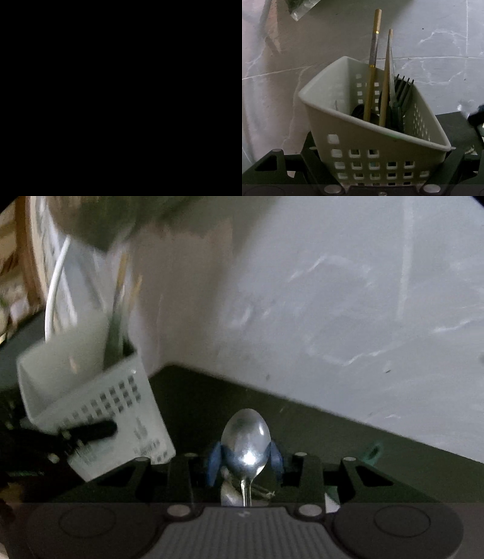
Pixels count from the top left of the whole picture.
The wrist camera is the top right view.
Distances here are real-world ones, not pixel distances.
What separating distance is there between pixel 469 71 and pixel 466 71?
0.033 ft

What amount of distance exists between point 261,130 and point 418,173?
51.2 cm

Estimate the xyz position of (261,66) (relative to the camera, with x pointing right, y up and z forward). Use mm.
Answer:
(-263, 81, 371)

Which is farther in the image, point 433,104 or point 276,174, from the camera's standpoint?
point 433,104

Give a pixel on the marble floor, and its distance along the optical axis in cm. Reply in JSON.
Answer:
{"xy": [459, 12], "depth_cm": 29.6}

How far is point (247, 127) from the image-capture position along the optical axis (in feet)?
1.488

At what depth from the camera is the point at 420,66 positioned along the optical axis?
354 millimetres

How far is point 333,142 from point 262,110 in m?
0.436

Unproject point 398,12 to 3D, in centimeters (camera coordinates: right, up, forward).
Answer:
(6.9, 17.7, 31.0)

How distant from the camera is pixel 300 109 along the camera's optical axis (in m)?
0.415

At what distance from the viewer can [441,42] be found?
12.95 inches

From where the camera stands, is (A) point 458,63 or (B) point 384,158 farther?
(A) point 458,63

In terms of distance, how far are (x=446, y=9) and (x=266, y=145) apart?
63.4 centimetres

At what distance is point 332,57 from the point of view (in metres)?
0.358

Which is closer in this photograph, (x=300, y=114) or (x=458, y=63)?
(x=458, y=63)

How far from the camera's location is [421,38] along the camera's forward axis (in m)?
0.329

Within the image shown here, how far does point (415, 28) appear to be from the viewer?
0.322m

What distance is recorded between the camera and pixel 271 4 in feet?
1.014
